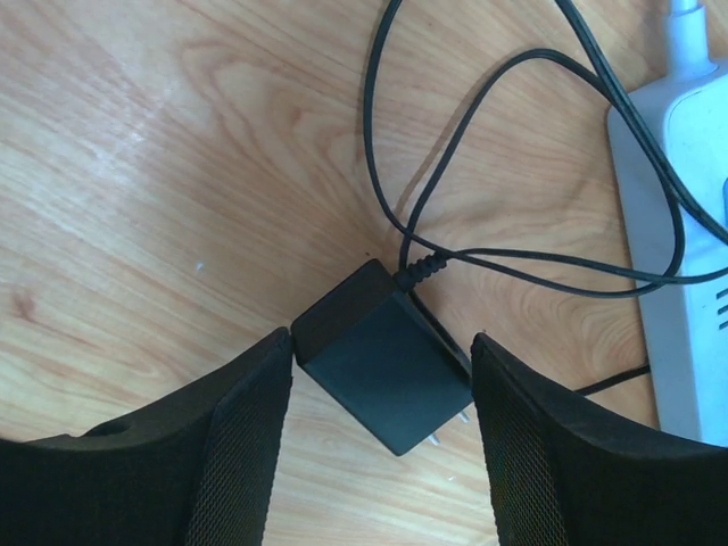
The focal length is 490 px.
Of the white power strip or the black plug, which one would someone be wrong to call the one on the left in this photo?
the white power strip

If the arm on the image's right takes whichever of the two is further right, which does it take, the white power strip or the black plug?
the white power strip

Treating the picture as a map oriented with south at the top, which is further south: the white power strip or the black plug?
the white power strip

